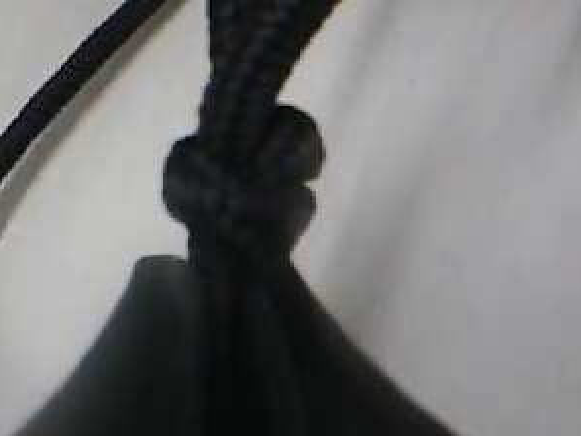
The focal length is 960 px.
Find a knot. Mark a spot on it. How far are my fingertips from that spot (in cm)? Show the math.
Where the fingertips would meet: pixel (225, 370), depth ≈ 12.0 cm
Knot: pixel (258, 205), depth ≈ 12.0 cm
Ahead = object depth - fingertip depth = 12.0 - 12.0 = 0.0 cm
Right of the fingertips ≈ 0.4 cm
Down from the fingertips ≈ -2.0 cm
Total distance = √(ahead² + right² + down²) = √(0.0² + 0.4² + (-2.0)²) = 2.0 cm
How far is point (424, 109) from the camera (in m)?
0.222
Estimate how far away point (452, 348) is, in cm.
21.1
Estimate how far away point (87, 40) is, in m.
0.241
